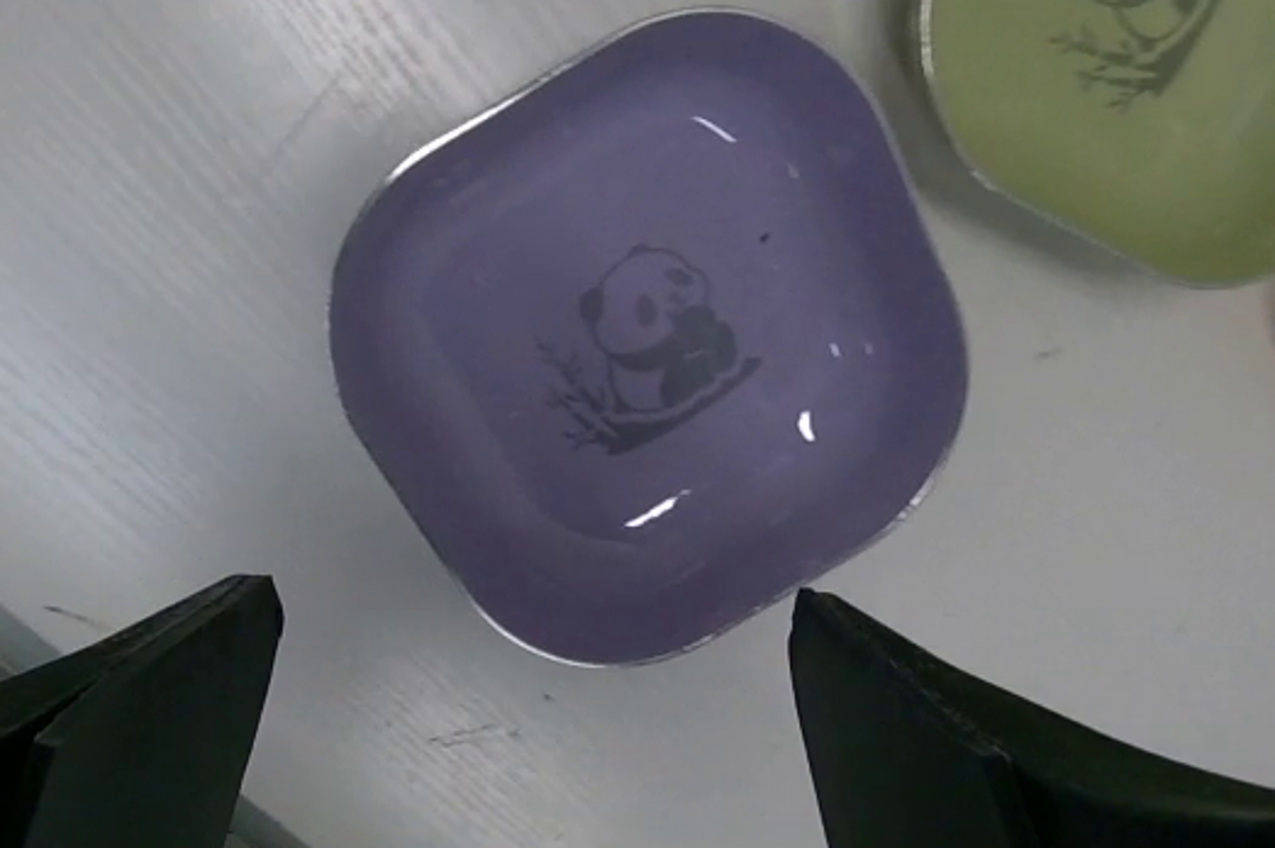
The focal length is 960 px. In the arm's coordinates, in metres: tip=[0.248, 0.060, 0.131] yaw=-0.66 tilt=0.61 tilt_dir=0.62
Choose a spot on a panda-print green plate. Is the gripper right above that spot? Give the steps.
Panda-print green plate: at (1137, 62)
Going straight down, the gripper lands at: (463, 436)
Error right in the picture ≈ 0.186 m
Error up in the picture ≈ 0.098 m
Picture right, in the arm's axes = (cos(yaw), sin(yaw)) = (cos(-0.66), sin(-0.66)) = (0.790, -0.613)
Picture up, in the arm's axes = (-sin(yaw), cos(yaw)) = (0.613, 0.790)
Move = error right * picture right + error up * picture up = 0.186 * (0.790, -0.613) + 0.098 * (0.613, 0.790) = (0.207, -0.037) m
Target = tip + move = (0.248, 0.060) + (0.207, -0.037) = (0.455, 0.023) m
Length of the move = sqrt(0.207^2 + (-0.037)^2) = 0.210 m
Lined up (within 0.02 m)? 0.210 >= 0.02, so no
